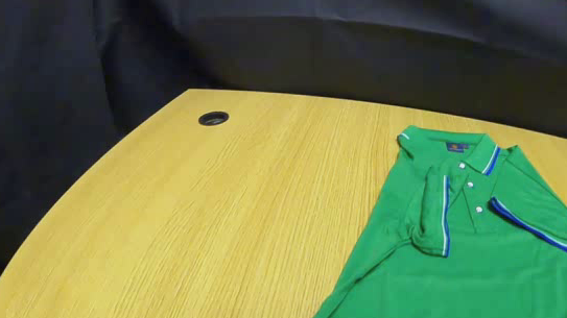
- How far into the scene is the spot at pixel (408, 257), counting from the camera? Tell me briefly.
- The spot at pixel (408, 257) sits 29.1 cm from the camera.
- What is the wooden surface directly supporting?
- A polo shirt
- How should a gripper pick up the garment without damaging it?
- Gently pinch a fold of fabric
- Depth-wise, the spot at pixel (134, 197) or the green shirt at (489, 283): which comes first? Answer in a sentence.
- Of the green shirt at (489, 283) and the spot at pixel (134, 197), the one nearer the lens is the green shirt at (489, 283).
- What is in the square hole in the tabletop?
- The hole is round, not square
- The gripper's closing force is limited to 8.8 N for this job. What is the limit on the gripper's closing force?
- 8.8 N
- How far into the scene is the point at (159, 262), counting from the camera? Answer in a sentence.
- In this image, the depth of the point at (159, 262) is roughly 31.8 cm.
